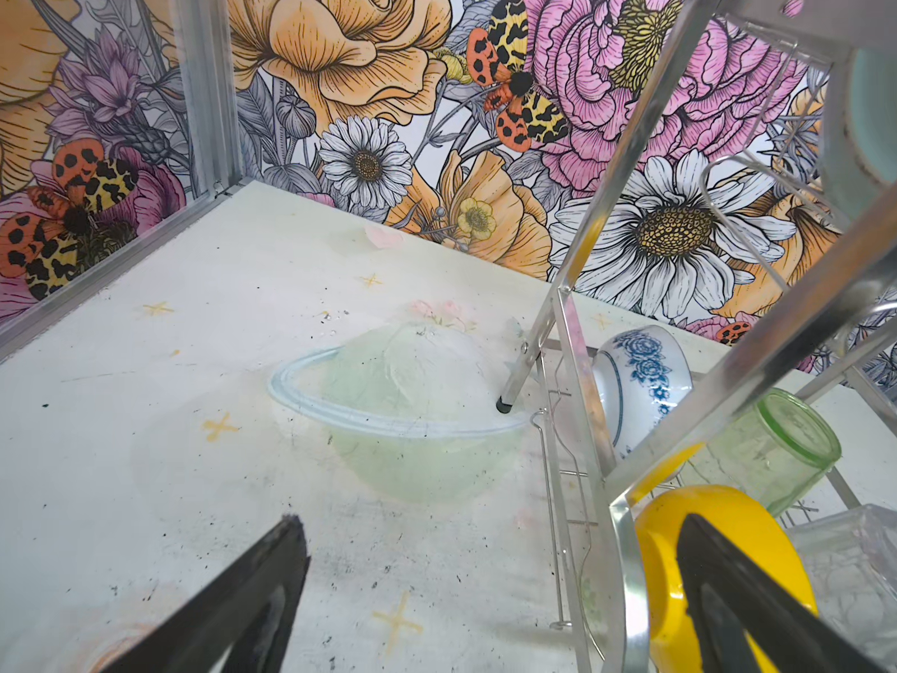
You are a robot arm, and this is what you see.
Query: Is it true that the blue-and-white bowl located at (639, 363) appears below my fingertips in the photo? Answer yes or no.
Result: no
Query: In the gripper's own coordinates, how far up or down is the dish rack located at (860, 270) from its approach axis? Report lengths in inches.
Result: up by 2.2 inches
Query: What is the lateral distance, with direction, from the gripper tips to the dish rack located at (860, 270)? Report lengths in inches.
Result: right by 3.6 inches
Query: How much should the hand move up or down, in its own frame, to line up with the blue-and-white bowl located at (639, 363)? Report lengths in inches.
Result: down by 2.3 inches
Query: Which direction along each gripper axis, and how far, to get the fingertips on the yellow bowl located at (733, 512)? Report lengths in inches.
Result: right by 5.5 inches, then down by 4.0 inches, then forward by 3.4 inches
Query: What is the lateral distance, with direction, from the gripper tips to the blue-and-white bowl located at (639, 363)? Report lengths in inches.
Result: right by 4.3 inches
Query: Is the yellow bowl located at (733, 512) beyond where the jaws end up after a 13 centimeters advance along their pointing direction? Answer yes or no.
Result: no
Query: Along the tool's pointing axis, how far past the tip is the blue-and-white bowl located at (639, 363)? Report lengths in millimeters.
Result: 170 millimeters
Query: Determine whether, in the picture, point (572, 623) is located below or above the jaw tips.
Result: below
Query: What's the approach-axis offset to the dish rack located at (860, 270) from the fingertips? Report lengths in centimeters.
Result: 2.7 centimeters
